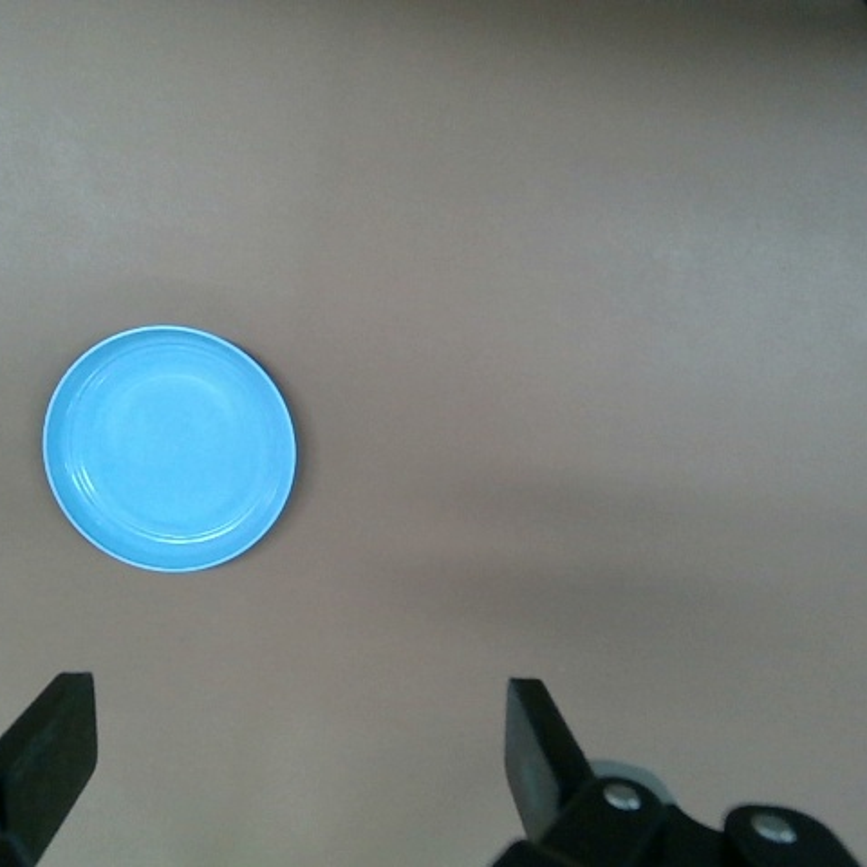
(1) Tell me whether the blue plate at 170,441 is left or right of the end effector. Tell me briefly.
Solution: Left!
(2) How much more must the gripper move forward for its fingers to be level with the blue plate at 170,441, in millimeters? Tell me briefly.
Solution: 406 mm in the pointing direction.
